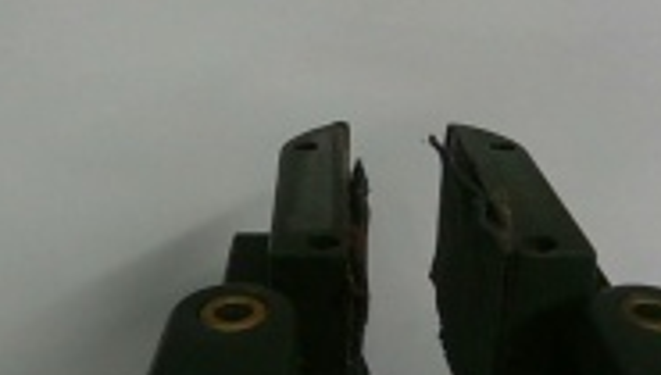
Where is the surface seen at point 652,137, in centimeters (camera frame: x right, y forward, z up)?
(6.8, 16.4, 1.1)

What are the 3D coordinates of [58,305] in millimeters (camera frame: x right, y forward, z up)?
(-46, 132, -20)

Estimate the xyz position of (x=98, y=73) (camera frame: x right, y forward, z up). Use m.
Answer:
(-0.047, 0.157, 0.023)

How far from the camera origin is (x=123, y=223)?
0.141 metres

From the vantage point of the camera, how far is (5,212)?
139 mm

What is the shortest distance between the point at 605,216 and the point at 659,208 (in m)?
0.012

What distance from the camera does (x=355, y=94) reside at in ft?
0.528

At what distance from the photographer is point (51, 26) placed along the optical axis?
161 millimetres

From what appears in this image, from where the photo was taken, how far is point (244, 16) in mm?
168

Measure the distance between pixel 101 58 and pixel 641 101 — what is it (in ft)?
0.378

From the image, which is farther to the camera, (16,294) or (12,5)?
(12,5)

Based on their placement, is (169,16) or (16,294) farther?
(169,16)

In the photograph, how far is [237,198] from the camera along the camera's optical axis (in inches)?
5.75

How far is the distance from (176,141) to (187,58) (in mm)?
20

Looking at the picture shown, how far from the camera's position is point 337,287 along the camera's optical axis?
0.076 metres

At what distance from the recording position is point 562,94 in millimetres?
167

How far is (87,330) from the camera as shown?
0.427ft

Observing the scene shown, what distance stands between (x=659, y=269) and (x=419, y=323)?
0.159 feet

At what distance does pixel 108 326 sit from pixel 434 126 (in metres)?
0.074
